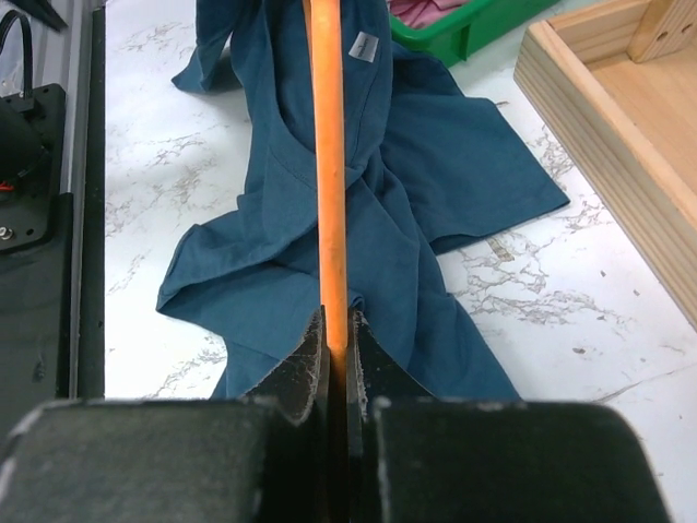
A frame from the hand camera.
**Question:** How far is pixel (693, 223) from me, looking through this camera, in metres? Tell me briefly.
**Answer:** It's about 0.248 m away.

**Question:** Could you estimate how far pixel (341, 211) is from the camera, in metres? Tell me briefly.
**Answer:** It's about 0.100 m away.

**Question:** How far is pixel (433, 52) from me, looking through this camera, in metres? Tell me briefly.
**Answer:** It's about 0.362 m away.

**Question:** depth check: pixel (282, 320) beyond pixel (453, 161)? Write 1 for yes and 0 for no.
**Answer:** 0

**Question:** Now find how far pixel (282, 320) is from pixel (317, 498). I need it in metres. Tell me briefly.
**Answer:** Just about 0.207 m.

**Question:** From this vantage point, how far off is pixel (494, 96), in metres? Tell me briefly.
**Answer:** I'd say 0.378 m.

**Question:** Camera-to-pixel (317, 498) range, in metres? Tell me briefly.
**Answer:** Around 0.065 m.

